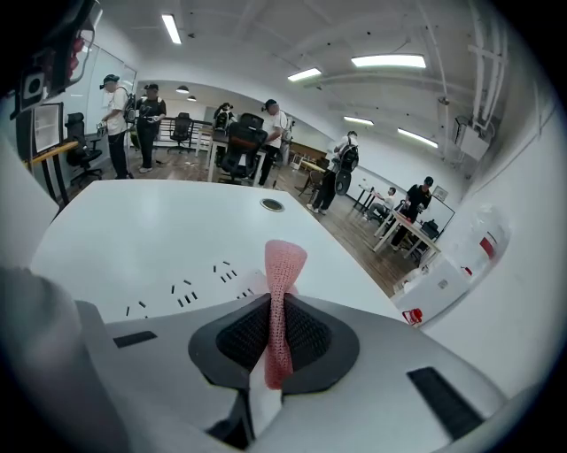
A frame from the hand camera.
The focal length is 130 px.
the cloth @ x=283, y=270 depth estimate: 12 centimeters
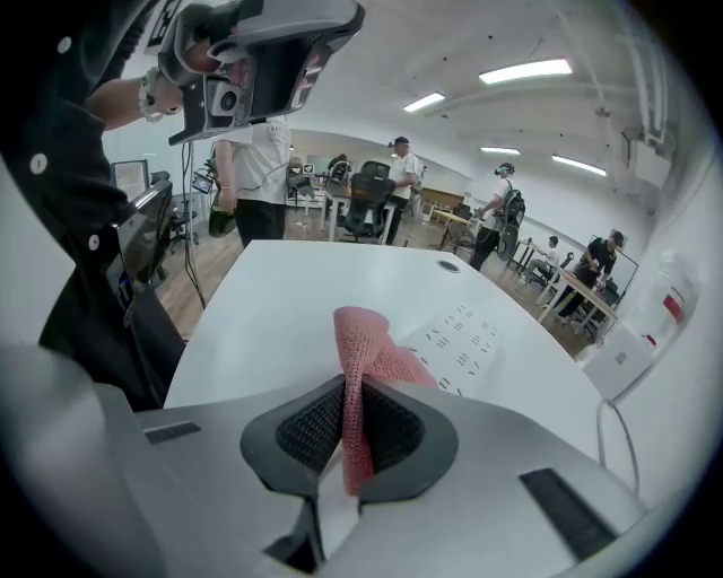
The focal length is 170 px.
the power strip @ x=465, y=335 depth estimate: 18 centimeters
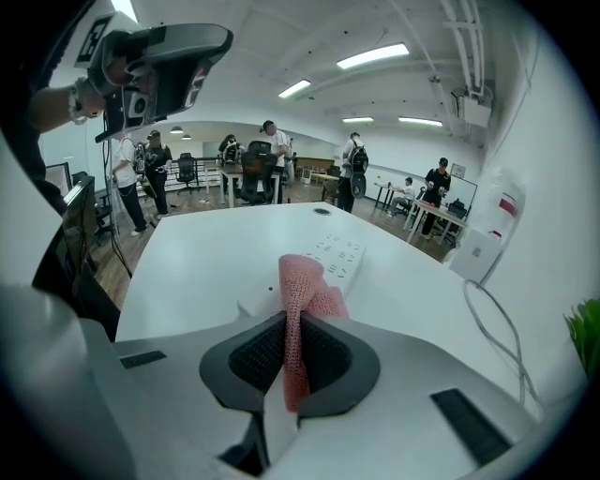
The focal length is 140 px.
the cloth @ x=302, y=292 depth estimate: 12 centimeters
